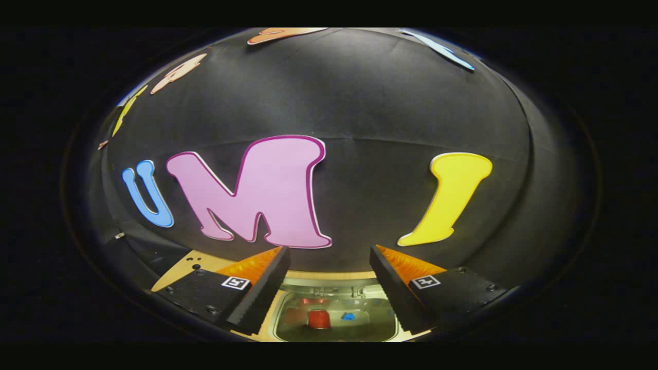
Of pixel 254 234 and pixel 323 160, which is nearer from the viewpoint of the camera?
pixel 323 160

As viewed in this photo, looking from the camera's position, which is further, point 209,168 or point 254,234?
point 254,234

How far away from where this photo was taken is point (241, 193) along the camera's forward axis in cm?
25.3

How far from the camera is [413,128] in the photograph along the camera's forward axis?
0.188 m

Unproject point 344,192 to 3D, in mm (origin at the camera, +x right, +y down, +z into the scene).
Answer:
(24, -9, 257)

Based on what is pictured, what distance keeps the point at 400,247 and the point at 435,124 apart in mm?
336

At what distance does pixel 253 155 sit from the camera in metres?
0.214

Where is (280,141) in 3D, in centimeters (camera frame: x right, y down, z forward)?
(-7.0, -9.2, 20.4)

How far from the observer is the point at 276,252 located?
0.130m

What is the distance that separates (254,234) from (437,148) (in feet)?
1.391

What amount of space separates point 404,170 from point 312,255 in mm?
304

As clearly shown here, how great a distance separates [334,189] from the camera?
254 millimetres

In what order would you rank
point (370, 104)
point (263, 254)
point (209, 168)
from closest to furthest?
point (263, 254) → point (370, 104) → point (209, 168)

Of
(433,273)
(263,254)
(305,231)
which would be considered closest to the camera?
(433,273)

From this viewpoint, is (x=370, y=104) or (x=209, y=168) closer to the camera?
(x=370, y=104)

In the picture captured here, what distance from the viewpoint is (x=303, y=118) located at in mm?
186

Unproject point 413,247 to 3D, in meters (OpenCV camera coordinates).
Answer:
(0.231, 0.155, 0.357)

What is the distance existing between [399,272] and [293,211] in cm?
22.3

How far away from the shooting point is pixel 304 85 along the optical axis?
6.10 inches

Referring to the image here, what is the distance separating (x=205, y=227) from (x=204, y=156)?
0.796 ft

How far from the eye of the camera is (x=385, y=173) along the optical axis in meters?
0.236

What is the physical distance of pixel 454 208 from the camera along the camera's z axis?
0.275m
